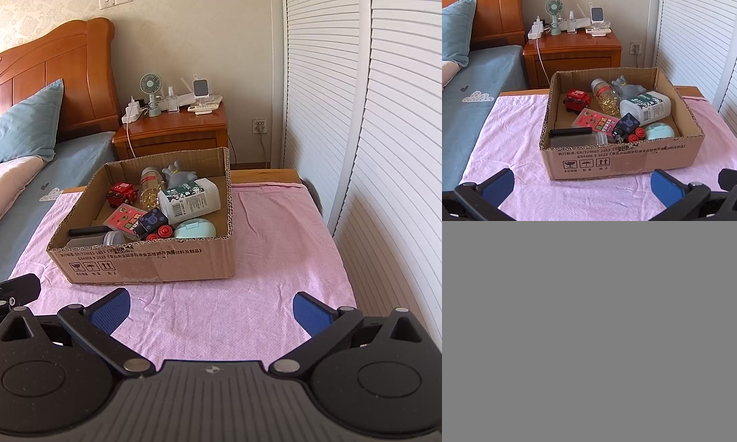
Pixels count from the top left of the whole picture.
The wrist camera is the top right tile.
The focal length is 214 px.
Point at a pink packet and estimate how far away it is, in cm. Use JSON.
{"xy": [596, 121], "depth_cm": 40.4}
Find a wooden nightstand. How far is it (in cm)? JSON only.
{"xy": [573, 51], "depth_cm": 97.6}
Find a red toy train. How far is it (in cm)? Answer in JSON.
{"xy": [577, 99], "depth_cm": 44.6}
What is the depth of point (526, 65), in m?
1.01
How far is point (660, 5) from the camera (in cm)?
115.5
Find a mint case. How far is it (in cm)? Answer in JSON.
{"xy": [659, 132], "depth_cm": 36.2}
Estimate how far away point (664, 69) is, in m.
1.26
